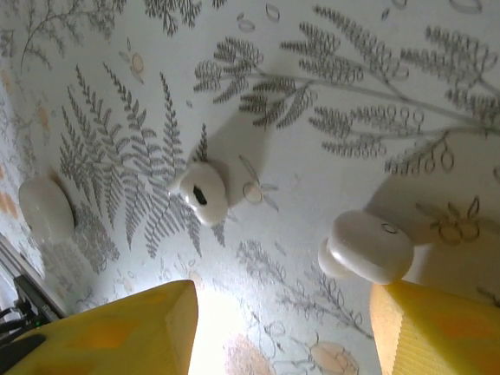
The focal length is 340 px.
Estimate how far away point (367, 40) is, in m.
0.079
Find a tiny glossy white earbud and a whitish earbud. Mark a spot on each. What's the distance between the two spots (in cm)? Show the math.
Tiny glossy white earbud: pixel (365, 245), depth ≈ 8.3 cm
Whitish earbud: pixel (45, 206), depth ≈ 22.2 cm
Gap in the image plane ≈ 17.7 cm
Depth gap = 22.2 - 8.3 = 13.9 cm
Total distance = √(gap in the image plane² + depth gap²) = √(17.7² + 13.9²) = 22.5 cm
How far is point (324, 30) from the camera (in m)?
0.085
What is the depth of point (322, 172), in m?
0.098
